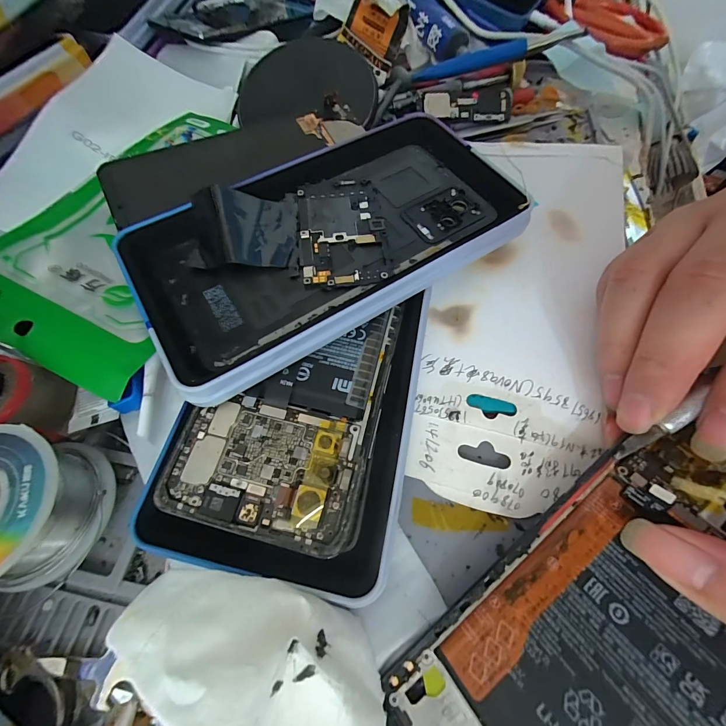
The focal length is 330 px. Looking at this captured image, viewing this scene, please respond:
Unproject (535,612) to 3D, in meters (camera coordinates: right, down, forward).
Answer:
(0.057, 0.083, 0.108)

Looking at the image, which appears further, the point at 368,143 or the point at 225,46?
the point at 225,46

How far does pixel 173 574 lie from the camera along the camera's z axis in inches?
3.82

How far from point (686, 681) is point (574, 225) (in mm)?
198

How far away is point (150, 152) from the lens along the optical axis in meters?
0.194

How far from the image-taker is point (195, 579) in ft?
0.315

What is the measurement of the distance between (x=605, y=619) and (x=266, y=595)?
107 mm

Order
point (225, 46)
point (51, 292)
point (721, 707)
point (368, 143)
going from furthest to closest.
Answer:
1. point (225, 46)
2. point (368, 143)
3. point (51, 292)
4. point (721, 707)

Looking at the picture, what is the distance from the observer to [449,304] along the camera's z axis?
174 mm

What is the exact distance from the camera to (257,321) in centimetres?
14.1

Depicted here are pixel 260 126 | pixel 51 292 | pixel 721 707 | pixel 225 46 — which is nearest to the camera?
pixel 721 707

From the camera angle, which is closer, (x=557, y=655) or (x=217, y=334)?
(x=557, y=655)

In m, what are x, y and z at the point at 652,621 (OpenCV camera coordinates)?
(0.090, 0.080, 0.101)

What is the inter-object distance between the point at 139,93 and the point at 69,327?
0.186 meters

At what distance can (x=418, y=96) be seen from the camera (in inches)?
9.42

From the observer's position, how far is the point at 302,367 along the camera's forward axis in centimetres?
14.4

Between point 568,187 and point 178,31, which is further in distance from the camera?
point 178,31

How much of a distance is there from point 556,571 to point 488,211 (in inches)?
6.33

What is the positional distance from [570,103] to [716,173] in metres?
0.768

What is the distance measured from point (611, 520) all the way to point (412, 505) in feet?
0.232

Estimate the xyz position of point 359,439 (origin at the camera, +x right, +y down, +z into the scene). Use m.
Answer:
(-0.001, 0.031, 0.132)

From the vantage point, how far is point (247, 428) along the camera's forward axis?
0.440ft

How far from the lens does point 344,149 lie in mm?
183
